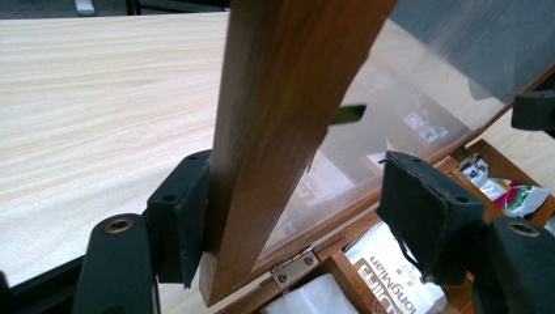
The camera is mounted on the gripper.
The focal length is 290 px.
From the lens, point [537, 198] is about 21.1 centimetres away.
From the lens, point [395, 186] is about 9.1 centimetres away.
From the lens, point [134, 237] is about 6.0 centimetres away.
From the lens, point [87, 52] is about 25.8 centimetres away.
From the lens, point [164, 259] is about 7.0 centimetres away.
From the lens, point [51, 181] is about 17.8 centimetres away.
